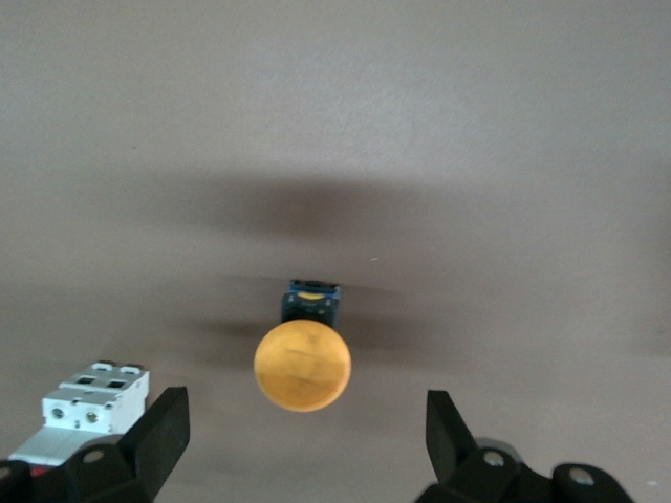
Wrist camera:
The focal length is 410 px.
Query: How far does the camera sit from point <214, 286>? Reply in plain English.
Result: Estimated at 23.6 centimeters.
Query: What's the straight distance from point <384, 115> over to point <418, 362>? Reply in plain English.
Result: Close to 14.4 centimeters.
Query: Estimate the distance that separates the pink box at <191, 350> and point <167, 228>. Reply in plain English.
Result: I don't see the pink box anywhere in the frame.
